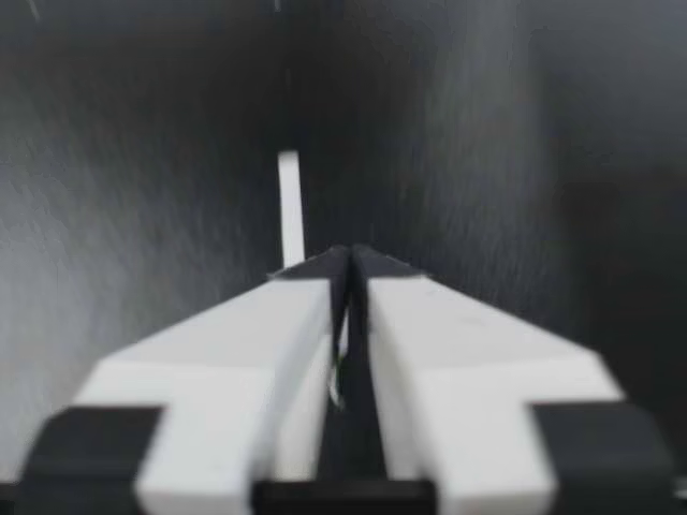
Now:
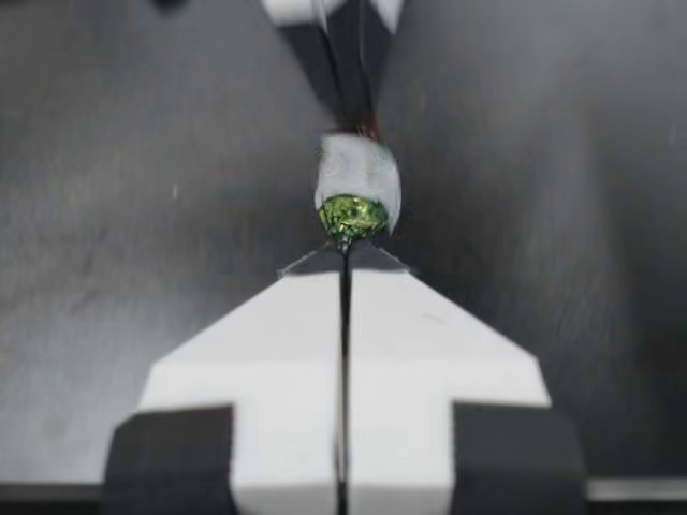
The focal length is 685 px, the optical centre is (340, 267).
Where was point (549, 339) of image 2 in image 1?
[456, 185]
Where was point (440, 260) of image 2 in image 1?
[341, 92]
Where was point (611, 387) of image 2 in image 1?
[519, 240]
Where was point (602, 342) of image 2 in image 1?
[514, 191]
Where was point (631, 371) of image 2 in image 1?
[542, 223]
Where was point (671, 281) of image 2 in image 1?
[593, 129]
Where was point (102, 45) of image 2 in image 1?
out of view
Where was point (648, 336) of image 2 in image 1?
[564, 186]
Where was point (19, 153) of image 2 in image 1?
out of view
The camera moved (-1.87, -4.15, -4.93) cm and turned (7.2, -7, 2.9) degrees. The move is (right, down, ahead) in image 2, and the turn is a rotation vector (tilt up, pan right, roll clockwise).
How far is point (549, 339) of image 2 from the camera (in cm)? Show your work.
In image 1: (456, 185)
Lens distortion: small
Corrected for the turn = (456, 185) rotated by (-7.2, 7, -2.9) degrees = (541, 262)
Parallax in y = 262 − 339 = -77 px
Pixels from centre = 262 − 267 = -5 px
Depth = (focal length × move down − pixels from centre × move ahead) ÷ parallax = (685 × (-4.15) − (-5) × (-4.93)) ÷ (-77) = (-2842.75 − 24.65) ÷ (-77) = -2867.4 ÷ (-77) = 37.2 cm
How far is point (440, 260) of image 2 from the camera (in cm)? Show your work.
In image 1: (341, 92)
Lens distortion: small
Corrected for the turn = (341, 92) rotated by (-7.2, 7, -2.9) degrees = (418, 179)
Parallax in y = 179 − 260 = -81 px
Pixels from centre = 179 − 267 = -88 px
Depth = (focal length × move down − pixels from centre × move ahead) ÷ parallax = (685 × (-4.15) − (-88) × (-4.93)) ÷ (-81) = (-2842.75 − 433.84) ÷ (-81) = -3276.59 ÷ (-81) = 40.5 cm
